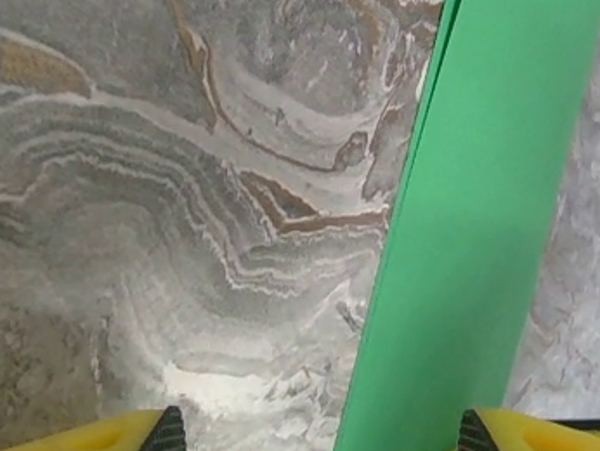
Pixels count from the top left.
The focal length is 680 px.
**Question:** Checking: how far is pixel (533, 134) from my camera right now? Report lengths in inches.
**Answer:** 7.4 inches

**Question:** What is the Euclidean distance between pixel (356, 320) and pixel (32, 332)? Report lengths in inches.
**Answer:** 2.9 inches

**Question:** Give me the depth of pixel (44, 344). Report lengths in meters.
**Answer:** 0.087 meters

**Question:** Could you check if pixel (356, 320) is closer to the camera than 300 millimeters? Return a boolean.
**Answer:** True

